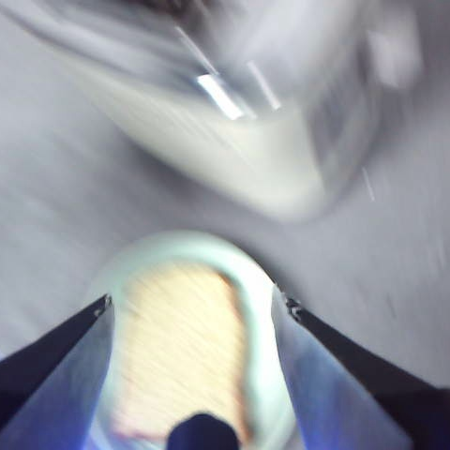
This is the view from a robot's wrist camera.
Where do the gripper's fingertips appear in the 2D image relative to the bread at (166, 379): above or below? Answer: above
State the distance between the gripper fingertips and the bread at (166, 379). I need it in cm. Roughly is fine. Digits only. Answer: 5
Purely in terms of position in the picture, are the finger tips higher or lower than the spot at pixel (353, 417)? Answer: higher
